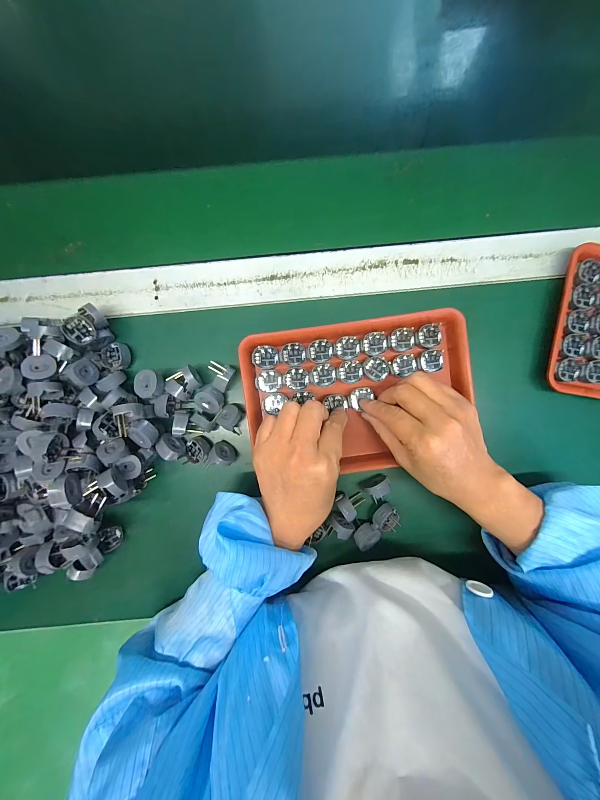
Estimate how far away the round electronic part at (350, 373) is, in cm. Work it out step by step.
Edge pixels: (338, 372), (363, 372)
Real span ≈ 2.7 cm
Span in the image = 363 - 338 = 25 px
Focal length ≈ 300 px
Depth = focal length × real span / span in the image = 300 × 2.7 / 25 = 32.4 cm
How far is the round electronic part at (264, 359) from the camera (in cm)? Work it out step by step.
Edge pixels: (251, 357), (279, 357)
Real span ≈ 3.0 cm
Span in the image = 279 - 251 = 28 px
Depth = focal length × real span / span in the image = 300 × 3.0 / 28 = 32.1 cm
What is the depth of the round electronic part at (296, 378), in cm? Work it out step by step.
Edge pixels: (283, 379), (309, 379)
Real span ≈ 2.8 cm
Span in the image = 309 - 283 = 26 px
Depth = focal length × real span / span in the image = 300 × 2.8 / 26 = 32.3 cm
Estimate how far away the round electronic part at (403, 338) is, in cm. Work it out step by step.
Edge pixels: (388, 339), (414, 339)
Real span ≈ 2.8 cm
Span in the image = 414 - 388 = 26 px
Depth = focal length × real span / span in the image = 300 × 2.8 / 26 = 32.3 cm
